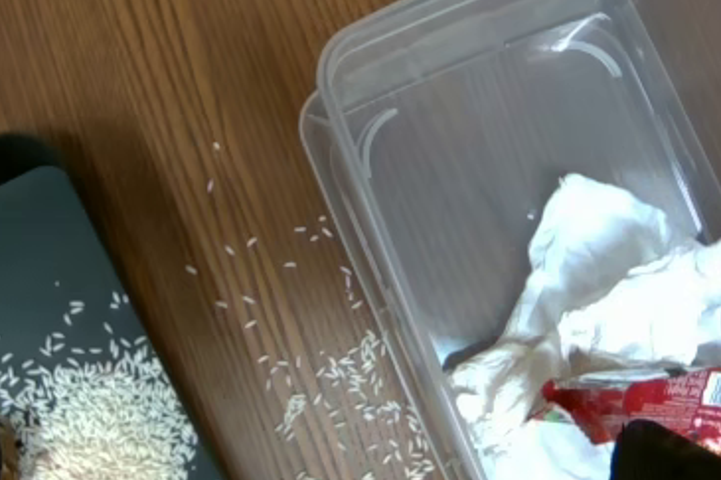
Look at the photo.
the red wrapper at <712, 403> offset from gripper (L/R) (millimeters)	right by 188
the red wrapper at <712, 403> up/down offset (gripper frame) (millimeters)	down by 135
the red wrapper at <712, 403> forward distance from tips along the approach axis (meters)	0.158
